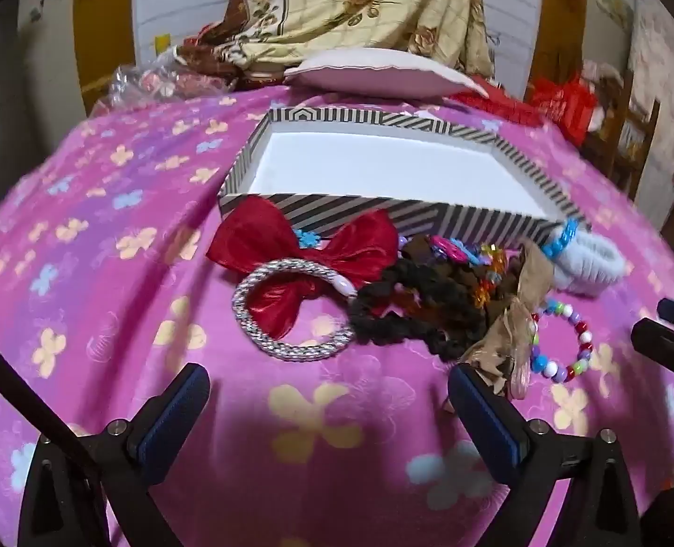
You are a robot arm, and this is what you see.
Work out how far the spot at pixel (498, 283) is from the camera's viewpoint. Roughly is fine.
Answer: ~15 centimetres
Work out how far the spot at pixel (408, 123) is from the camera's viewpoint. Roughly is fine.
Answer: ~34 centimetres
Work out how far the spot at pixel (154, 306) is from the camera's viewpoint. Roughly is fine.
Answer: ~15 centimetres
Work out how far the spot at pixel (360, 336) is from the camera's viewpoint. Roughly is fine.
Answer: ~15 centimetres
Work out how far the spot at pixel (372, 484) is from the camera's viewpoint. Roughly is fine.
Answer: ~10 centimetres
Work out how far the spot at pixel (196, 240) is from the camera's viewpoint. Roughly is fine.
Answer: ~20 centimetres
